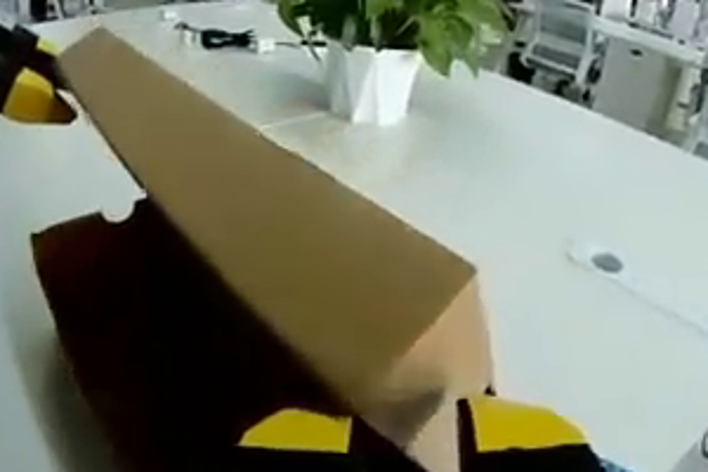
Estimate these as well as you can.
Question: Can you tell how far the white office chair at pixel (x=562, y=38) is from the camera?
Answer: 3190 mm

